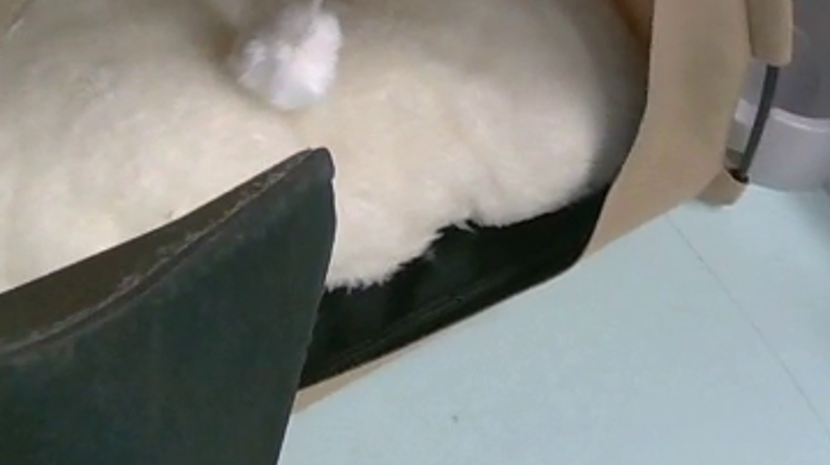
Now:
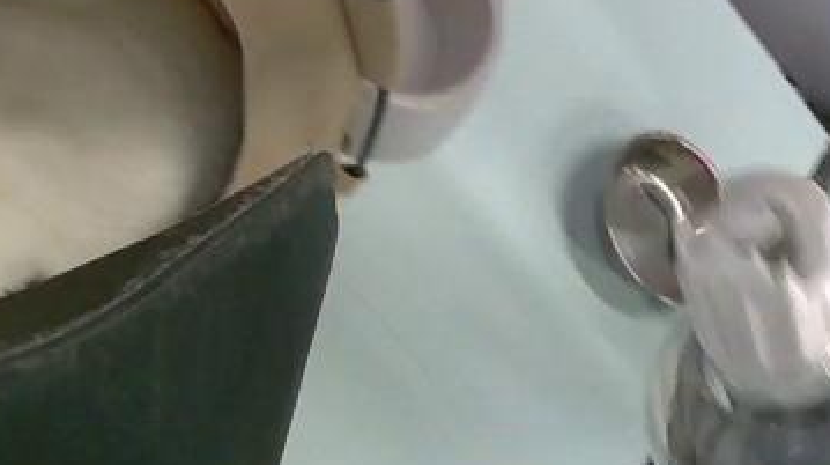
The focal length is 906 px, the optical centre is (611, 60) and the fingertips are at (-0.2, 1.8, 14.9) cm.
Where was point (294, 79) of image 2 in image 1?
[693, 41]
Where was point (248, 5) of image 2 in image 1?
out of view
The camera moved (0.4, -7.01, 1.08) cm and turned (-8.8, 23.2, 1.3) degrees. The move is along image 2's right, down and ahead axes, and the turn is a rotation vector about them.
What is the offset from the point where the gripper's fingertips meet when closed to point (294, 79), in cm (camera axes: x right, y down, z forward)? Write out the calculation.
Match in image 1: (693, 41)
Lens distortion: small
Corrected for the turn = (693, 41) rotated by (8.8, -23.2, -1.3) degrees = (311, -104)
Disparity in y = -104 − 79 = -183 px
Pixels from centre = -104 − 60 = -164 px
Depth = (focal length × move down − pixels from centre × move ahead) / disparity = (906 × (-7.01) − (-164) × 1.08) / (-183) = (-6351.06 − (-177.12)) / (-183) = -6173.94 / (-183) = 33.7 cm
Right of the camera = (x − centre x) × depth / focal length = (294 − 611) × 33.7 / 906 = -11.8 cm
Down from the camera = (y − centre y) × depth / focal length = (79 − 60) × 33.7 / 906 = 0.7 cm
Offset = (right, down, depth) − fingertips = (-11.8, 0.7, 33.7) − (-0.2, 1.8, 14.9) = (-11.6, -1.1, 18.8) cm
Between the fingers? no
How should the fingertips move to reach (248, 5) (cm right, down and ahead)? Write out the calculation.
Match in image 1: out of view, so can't triangulate
Depth by eye ≈ 28.4 cm
Right of the camera = (x − centre x) × depth / focal length = (248 − 611) × 28.4 / 906 = -11.4 cm
Down from the camera = (y − centre y) × depth / focal length = (5 − 60) × 28.4 / 906 = -1.7 cm
Offset = (right, down, depth) − fingertips = (-11.4, -1.7, 28.4) − (-0.2, 1.8, 14.9) = (-11.2, -3.5, 13.5) cm
Between the fingers? no
